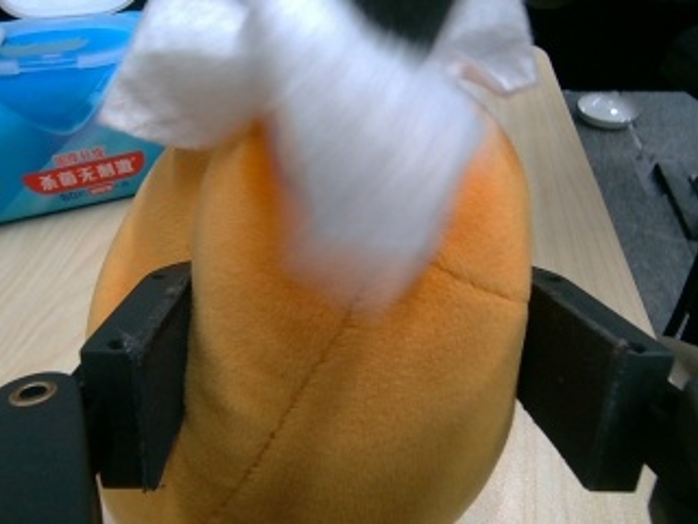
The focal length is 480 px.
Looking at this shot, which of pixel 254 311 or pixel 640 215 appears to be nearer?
pixel 254 311

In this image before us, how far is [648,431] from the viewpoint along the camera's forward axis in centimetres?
7.2

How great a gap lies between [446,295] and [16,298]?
219 millimetres

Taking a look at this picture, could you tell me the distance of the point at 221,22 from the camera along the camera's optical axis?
0.266ft

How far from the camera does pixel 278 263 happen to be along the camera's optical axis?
0.241ft

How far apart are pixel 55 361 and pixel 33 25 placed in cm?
19.8

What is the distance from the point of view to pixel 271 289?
0.074 meters

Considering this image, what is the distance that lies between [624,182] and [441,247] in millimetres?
1435

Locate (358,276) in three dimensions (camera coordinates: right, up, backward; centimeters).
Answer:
(0.1, -0.2, -7.2)

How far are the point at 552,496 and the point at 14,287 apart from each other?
0.242 m

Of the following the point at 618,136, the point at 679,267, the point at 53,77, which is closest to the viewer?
the point at 53,77

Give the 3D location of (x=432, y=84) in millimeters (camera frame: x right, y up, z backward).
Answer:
(14, 30, -81)

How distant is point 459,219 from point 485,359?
0.023m

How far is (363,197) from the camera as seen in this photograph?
6.9 centimetres

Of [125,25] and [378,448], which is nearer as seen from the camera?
[378,448]

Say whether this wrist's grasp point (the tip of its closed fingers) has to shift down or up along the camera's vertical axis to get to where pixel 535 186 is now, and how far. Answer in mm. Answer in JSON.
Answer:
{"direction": "up", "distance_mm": 48}

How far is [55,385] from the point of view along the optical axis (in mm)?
61

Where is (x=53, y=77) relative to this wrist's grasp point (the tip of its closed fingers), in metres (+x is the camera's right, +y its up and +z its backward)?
(-0.142, 0.097, -0.102)

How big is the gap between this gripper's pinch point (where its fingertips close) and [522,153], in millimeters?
207

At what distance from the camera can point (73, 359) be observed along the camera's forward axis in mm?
187

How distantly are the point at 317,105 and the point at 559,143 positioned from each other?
249 millimetres

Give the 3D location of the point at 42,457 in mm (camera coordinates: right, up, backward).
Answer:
(-34, -22, -49)

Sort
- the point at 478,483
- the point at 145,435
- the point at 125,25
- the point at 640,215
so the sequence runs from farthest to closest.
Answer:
1. the point at 640,215
2. the point at 125,25
3. the point at 478,483
4. the point at 145,435

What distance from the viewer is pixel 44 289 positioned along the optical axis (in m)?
0.213

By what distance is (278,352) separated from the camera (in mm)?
74

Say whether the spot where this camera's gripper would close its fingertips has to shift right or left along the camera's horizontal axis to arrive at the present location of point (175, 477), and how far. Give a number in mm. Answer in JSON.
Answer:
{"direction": "left", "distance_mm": 29}

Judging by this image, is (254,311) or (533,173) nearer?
(254,311)
